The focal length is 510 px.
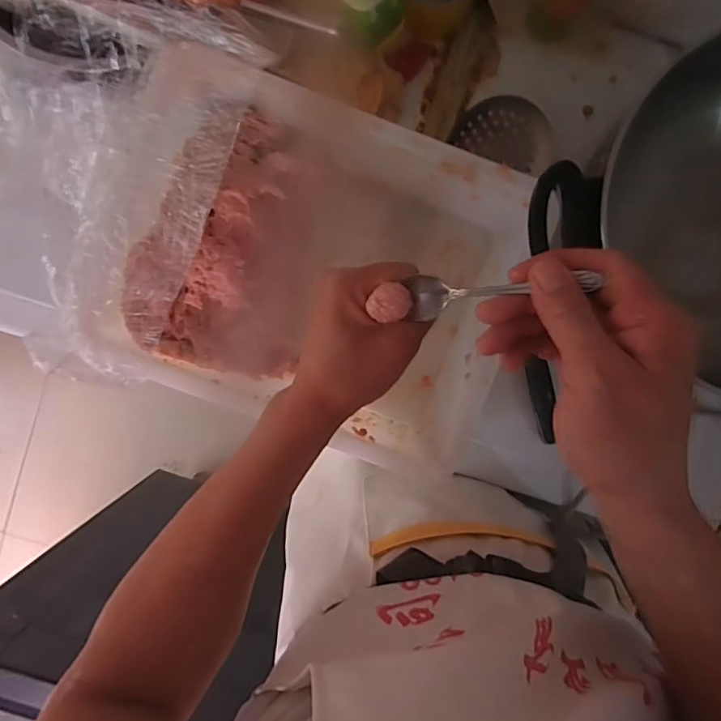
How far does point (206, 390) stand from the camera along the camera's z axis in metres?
0.468

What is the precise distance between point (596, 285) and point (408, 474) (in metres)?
0.248

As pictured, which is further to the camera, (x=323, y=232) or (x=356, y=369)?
(x=323, y=232)

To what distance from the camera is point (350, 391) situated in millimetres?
337

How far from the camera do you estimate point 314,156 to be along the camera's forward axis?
501 millimetres

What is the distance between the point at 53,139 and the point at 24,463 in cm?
129.2

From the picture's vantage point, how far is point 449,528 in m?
0.462

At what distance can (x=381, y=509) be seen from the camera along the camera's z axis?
1.714 ft

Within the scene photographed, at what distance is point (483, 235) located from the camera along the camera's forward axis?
1.825 feet

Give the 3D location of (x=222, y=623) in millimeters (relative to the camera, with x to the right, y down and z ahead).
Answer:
(-95, 180, 352)

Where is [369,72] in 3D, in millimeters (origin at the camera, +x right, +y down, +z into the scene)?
(9, -277, 494)

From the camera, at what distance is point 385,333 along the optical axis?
323 mm

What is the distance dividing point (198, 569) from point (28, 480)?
1465mm

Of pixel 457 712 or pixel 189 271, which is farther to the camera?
pixel 189 271

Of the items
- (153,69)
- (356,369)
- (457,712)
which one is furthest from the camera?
(153,69)

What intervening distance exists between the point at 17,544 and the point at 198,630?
1.529 metres

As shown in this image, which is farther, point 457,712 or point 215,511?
point 215,511

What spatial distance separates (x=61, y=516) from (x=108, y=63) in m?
1.466

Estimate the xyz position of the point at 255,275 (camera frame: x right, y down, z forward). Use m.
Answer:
(-0.103, -0.083, 0.504)

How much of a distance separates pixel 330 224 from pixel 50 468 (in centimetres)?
140.4

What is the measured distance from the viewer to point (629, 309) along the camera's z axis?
0.252 metres

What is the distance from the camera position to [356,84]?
0.488 metres

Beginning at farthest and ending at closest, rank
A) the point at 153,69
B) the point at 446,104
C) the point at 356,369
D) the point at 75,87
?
the point at 446,104
the point at 75,87
the point at 153,69
the point at 356,369
